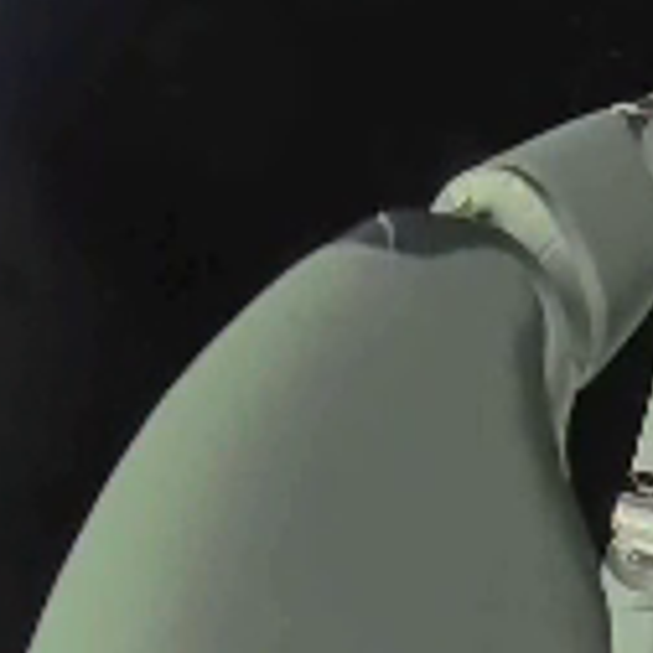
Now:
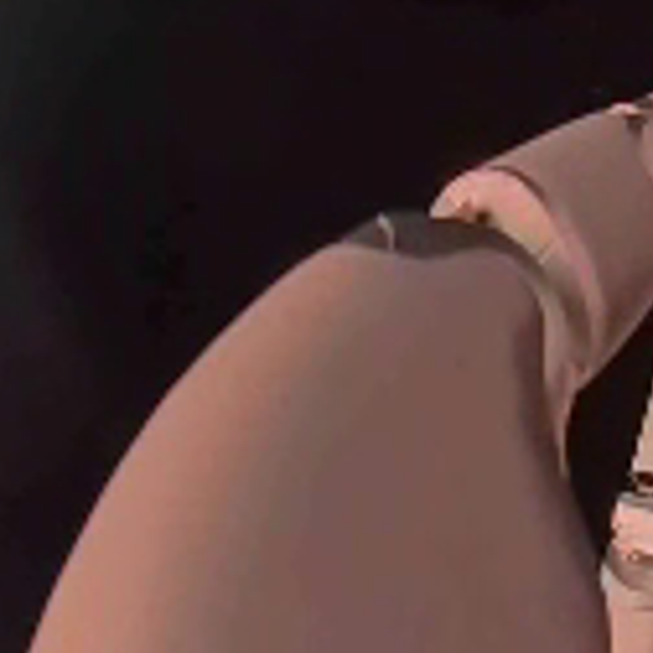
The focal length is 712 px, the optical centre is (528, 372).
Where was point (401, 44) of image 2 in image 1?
[416, 19]
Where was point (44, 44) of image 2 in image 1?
[56, 27]
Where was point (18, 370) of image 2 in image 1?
[34, 353]
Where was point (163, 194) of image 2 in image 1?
[178, 173]
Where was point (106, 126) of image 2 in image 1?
[120, 108]
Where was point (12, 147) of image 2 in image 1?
[26, 131]
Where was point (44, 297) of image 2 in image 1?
[59, 280]
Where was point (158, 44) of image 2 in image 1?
[171, 24]
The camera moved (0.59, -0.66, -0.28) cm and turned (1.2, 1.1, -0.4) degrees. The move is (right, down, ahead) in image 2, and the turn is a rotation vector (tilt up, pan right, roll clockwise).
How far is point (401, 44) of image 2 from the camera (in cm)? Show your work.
Match in image 1: (416, 19)
Lens distortion: too large to triangulate
Depth ≈ 76.6 cm
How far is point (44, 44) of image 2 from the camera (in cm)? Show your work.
Match in image 1: (56, 27)
Lens distortion: too large to triangulate
Depth ≈ 84.7 cm
